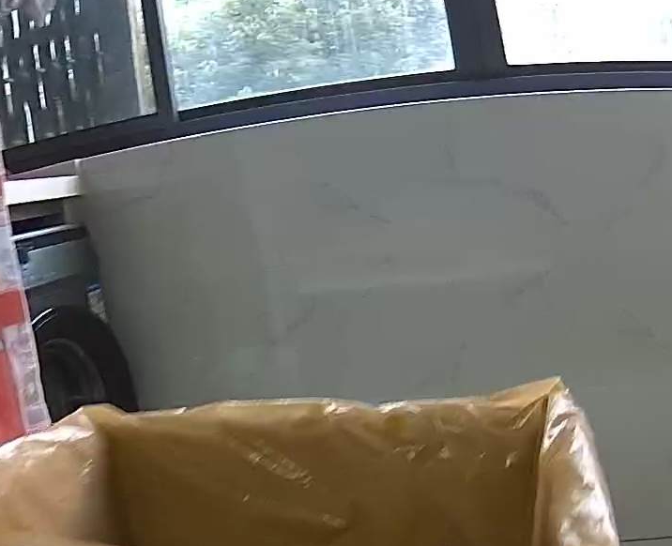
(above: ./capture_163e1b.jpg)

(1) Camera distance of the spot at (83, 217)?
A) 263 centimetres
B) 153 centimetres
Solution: B) 153 centimetres
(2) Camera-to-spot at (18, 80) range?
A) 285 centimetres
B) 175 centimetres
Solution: B) 175 centimetres
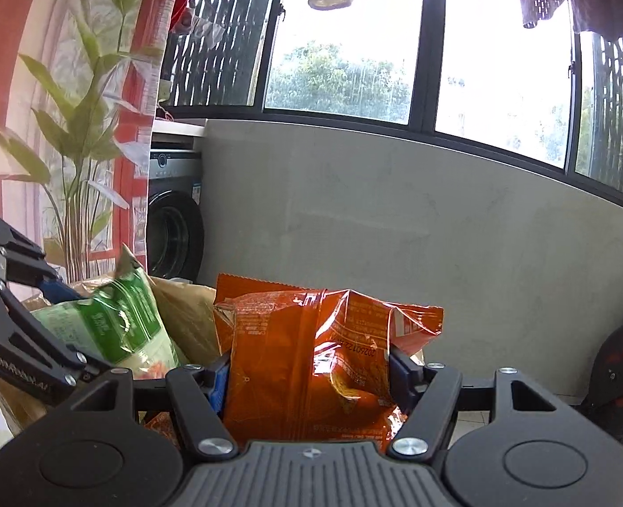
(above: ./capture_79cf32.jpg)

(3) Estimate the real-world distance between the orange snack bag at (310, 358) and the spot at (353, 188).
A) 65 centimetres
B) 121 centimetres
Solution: B) 121 centimetres
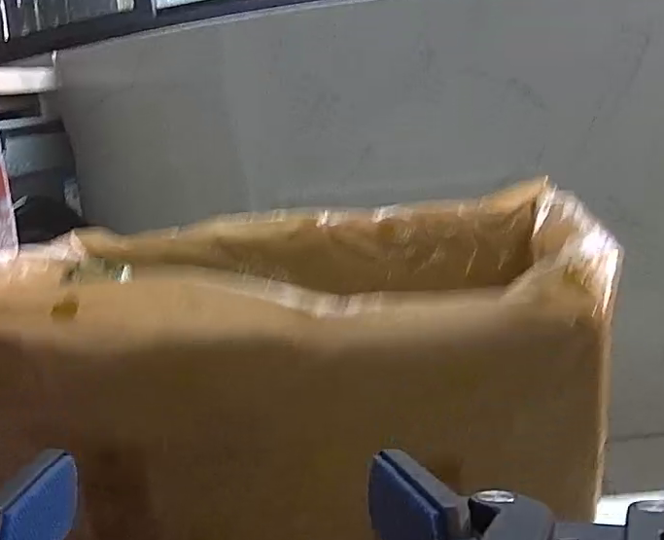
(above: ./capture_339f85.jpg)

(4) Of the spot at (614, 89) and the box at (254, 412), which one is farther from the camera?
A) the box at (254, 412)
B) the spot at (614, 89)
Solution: B) the spot at (614, 89)
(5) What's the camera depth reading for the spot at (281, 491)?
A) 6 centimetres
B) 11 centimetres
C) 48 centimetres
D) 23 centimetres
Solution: D) 23 centimetres
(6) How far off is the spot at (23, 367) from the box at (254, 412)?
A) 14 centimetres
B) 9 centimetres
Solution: B) 9 centimetres
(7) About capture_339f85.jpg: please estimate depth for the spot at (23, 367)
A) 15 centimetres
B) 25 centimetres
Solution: B) 25 centimetres
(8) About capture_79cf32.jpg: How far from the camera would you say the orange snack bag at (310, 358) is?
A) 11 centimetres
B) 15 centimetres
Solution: A) 11 centimetres
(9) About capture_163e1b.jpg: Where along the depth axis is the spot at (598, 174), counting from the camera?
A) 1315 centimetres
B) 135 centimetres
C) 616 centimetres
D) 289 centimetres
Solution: B) 135 centimetres
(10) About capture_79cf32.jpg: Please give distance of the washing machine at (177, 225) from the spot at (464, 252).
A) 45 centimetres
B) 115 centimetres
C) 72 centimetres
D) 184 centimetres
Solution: B) 115 centimetres
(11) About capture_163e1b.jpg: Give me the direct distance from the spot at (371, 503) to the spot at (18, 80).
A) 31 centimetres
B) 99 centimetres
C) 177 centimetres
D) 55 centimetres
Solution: C) 177 centimetres
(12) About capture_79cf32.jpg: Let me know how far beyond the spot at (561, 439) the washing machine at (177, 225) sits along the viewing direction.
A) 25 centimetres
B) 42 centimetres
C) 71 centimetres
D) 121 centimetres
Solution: D) 121 centimetres
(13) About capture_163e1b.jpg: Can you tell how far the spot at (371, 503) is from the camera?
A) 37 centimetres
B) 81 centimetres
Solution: A) 37 centimetres
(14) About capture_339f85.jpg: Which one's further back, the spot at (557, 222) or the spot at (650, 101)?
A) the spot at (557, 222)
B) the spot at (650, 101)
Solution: B) the spot at (650, 101)
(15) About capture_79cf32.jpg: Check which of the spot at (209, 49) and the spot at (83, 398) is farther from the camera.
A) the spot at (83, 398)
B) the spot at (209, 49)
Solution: B) the spot at (209, 49)
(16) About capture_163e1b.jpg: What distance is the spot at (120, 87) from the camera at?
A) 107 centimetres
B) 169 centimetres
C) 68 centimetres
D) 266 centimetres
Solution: B) 169 centimetres
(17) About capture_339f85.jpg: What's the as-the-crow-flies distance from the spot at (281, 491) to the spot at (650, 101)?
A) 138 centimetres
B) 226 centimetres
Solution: A) 138 centimetres
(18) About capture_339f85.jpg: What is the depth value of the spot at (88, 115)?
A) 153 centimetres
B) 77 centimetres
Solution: A) 153 centimetres
